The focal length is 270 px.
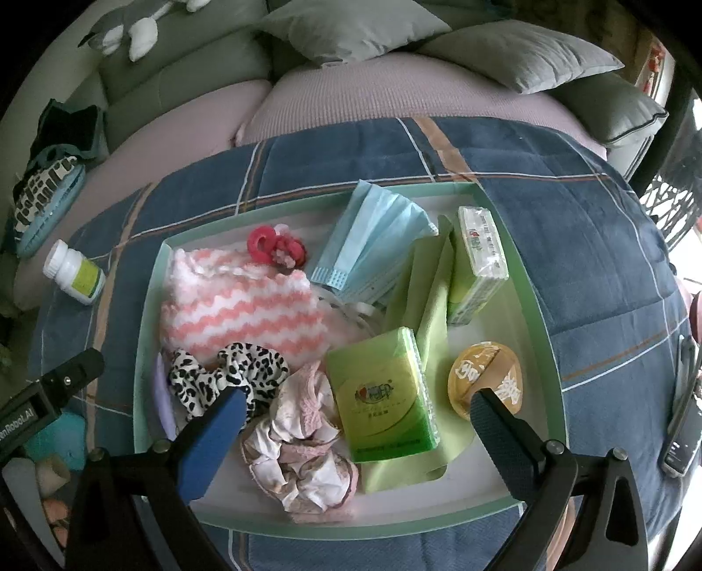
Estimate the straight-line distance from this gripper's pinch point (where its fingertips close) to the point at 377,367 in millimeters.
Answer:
13

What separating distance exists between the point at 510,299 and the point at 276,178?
255mm

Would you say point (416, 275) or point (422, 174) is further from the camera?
point (422, 174)

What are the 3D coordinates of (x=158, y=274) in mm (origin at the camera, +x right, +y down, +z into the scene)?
(-180, -32, 197)

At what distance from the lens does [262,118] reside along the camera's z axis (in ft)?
1.246

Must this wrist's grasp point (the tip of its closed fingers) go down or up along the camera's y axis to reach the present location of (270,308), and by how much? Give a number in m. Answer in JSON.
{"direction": "up", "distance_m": 0.037}

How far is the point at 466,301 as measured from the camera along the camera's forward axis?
143mm

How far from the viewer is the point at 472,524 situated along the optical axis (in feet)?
0.393

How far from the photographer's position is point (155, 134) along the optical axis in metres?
0.476

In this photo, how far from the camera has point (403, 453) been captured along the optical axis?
0.385 feet

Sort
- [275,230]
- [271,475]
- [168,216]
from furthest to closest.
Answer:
1. [168,216]
2. [275,230]
3. [271,475]

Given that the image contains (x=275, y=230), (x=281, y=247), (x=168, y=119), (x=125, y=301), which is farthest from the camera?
(x=168, y=119)

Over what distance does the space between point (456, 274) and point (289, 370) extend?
0.364ft

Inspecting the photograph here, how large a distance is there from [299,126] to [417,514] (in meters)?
0.480

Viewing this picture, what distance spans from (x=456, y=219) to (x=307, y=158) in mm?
214

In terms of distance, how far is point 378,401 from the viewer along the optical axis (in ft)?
0.415

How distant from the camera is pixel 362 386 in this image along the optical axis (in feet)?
0.433

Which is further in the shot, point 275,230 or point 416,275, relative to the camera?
point 275,230

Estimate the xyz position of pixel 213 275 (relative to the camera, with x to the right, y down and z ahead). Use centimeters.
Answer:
(-9.6, -2.3, 16.4)

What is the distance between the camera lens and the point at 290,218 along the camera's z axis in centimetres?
21.1

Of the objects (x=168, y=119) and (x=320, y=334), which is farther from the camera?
(x=168, y=119)

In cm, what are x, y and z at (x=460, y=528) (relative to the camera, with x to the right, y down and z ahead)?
(6.6, 13.9, 12.0)

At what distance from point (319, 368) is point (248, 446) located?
64 mm

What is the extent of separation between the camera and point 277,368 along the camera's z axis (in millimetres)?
154

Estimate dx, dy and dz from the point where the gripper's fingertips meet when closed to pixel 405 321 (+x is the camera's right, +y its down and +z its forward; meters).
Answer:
(0.028, -0.030, 0.025)

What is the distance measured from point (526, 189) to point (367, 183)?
174 millimetres

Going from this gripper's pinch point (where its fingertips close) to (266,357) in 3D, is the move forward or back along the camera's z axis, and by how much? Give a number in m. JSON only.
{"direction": "forward", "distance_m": 0.021}
